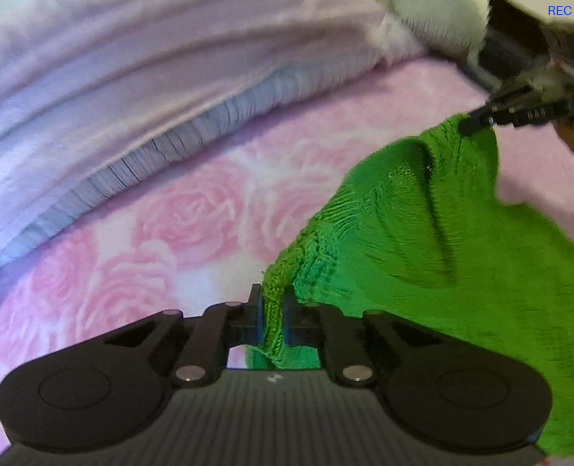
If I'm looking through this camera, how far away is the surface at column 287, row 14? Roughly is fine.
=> 280 millimetres.
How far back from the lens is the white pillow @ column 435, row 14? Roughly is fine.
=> It's 517 millimetres away.
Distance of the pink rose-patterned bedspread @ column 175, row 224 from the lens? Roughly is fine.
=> 288 millimetres or so.
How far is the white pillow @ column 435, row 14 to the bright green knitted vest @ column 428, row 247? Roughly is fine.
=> Looks like 702 millimetres.
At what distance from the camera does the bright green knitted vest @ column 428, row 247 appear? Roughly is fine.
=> Around 257 millimetres.
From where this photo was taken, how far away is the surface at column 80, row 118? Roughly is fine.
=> 203 millimetres or so.
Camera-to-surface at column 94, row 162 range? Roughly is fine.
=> It's about 238 millimetres away.
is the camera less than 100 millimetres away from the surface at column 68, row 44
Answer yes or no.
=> No
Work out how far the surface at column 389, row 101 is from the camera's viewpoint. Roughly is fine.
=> The depth is 454 millimetres.
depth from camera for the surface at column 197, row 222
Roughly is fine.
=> That's 290 millimetres.
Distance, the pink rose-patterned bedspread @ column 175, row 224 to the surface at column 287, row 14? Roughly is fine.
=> ~289 millimetres
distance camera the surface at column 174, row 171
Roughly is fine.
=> It's about 328 millimetres away.
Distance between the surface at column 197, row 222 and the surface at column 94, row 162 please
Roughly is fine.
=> That's roughly 130 millimetres.
